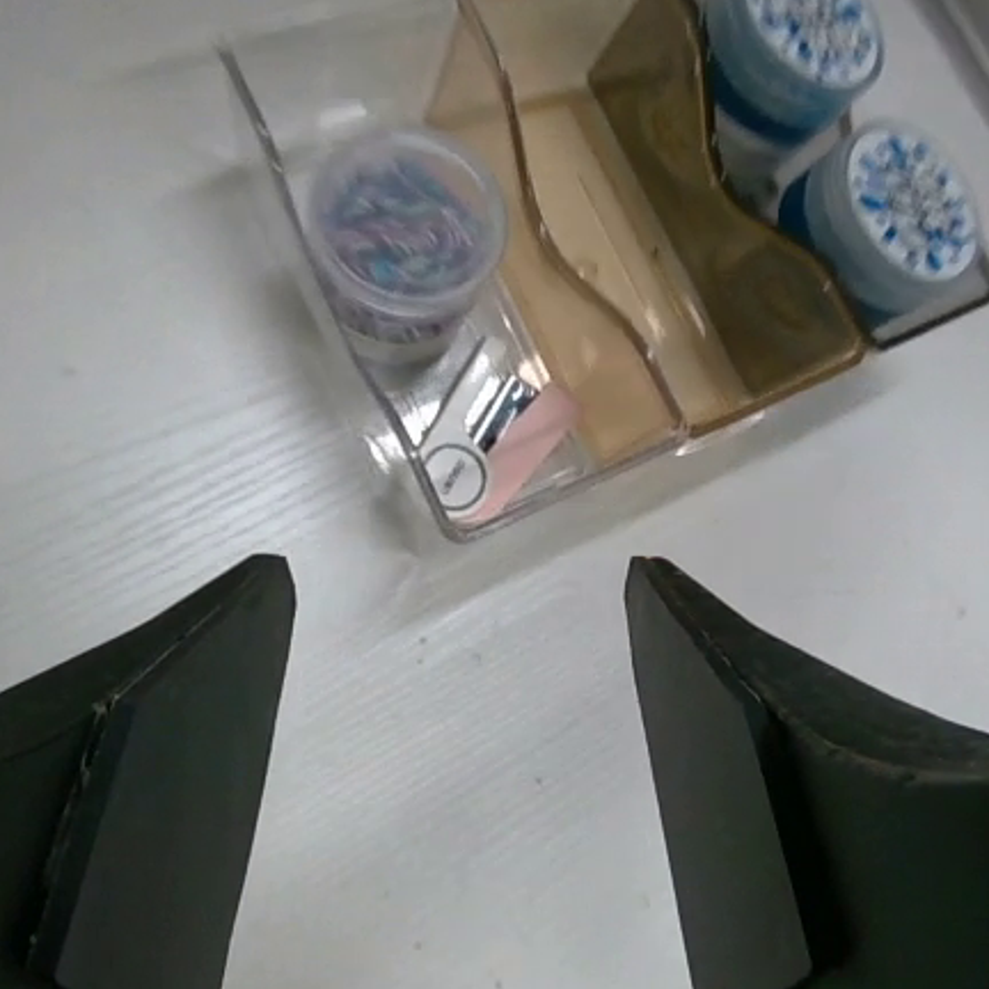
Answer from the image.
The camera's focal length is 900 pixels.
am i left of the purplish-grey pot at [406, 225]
no

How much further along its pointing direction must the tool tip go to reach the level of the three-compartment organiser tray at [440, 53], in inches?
8.8 inches ahead.

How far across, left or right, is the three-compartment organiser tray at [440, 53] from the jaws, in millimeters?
11 millimeters left to line up with the three-compartment organiser tray at [440, 53].

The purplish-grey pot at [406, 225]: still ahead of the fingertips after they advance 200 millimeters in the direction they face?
no

